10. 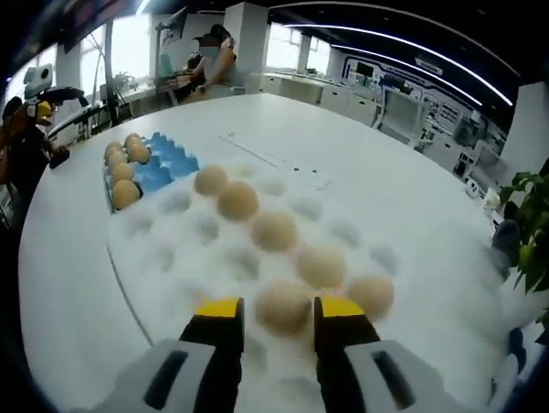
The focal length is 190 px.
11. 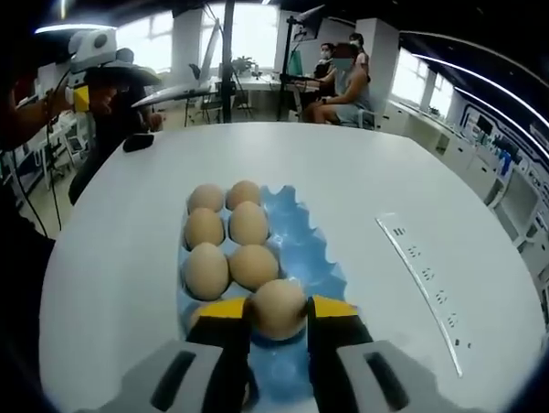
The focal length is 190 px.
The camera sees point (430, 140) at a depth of 2284 millimeters.
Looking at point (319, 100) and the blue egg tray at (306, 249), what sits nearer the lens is the blue egg tray at (306, 249).
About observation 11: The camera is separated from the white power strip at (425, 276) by 193 millimeters.
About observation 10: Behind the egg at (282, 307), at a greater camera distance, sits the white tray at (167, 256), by 28 millimeters.
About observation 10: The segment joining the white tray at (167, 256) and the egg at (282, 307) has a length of 109 millimeters.
